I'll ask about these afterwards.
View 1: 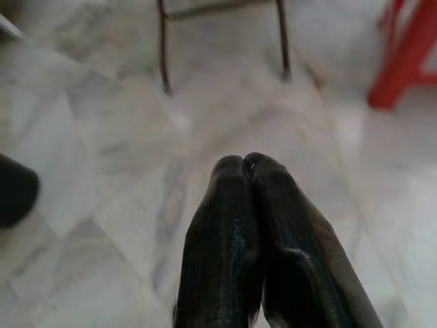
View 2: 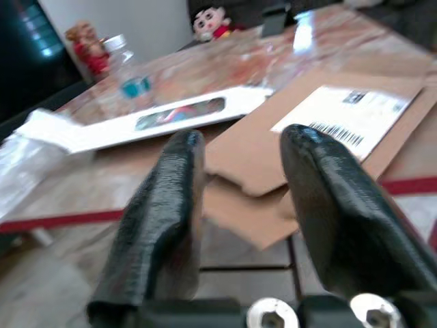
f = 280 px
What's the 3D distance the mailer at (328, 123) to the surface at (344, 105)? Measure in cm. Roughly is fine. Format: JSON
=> {"answer_cm": 4}
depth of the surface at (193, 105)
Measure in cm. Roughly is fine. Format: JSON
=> {"answer_cm": 35}
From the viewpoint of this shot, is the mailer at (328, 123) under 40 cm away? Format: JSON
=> {"answer": true}
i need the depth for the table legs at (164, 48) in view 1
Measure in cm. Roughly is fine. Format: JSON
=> {"answer_cm": 90}
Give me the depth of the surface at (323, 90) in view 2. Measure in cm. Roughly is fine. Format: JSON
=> {"answer_cm": 29}
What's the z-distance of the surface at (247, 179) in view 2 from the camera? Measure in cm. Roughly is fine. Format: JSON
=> {"answer_cm": 20}
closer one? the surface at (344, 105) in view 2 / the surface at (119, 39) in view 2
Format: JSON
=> {"answer": "surface at (344, 105) in view 2"}
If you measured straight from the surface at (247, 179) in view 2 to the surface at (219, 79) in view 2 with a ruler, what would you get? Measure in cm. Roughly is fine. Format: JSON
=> {"answer_cm": 36}
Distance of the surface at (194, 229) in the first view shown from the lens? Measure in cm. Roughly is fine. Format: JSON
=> {"answer_cm": 6}
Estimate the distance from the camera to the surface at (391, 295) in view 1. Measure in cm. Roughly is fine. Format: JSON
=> {"answer_cm": 58}
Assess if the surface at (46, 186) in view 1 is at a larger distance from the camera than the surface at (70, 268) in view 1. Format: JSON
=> {"answer": true}
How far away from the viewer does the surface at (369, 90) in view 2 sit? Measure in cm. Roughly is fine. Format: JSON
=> {"answer_cm": 26}
